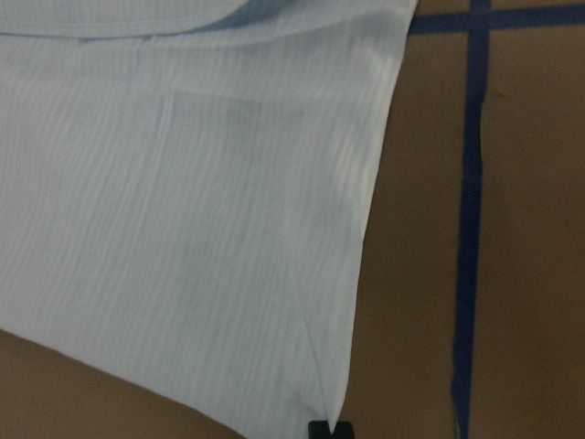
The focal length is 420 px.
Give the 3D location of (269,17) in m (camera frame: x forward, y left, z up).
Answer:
(0.231, 0.013, 0.109)

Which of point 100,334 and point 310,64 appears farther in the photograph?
point 100,334

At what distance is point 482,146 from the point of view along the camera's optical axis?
21.0 centimetres

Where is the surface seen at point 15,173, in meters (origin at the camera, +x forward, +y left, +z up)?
(0.268, 0.177, 0.029)

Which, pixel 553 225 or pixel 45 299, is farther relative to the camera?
pixel 45 299

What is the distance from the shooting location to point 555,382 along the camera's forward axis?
0.676 ft

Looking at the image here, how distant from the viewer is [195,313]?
0.791 feet

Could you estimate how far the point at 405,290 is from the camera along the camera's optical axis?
22.0cm

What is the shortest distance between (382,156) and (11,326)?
256mm

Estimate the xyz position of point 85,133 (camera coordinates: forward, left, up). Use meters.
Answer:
(0.257, 0.127, 0.052)

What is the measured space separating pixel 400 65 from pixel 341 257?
0.104m

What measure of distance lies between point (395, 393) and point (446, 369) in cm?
3.0

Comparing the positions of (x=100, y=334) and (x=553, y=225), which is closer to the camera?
(x=553, y=225)

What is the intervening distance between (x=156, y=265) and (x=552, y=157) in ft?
0.713

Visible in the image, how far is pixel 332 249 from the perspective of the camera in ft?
0.720

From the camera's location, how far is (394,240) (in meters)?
0.221

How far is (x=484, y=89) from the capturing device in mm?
209

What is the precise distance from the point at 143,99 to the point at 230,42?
2.42 inches

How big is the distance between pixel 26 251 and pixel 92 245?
4.8 centimetres

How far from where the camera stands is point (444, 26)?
0.213 metres

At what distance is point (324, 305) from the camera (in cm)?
21.5
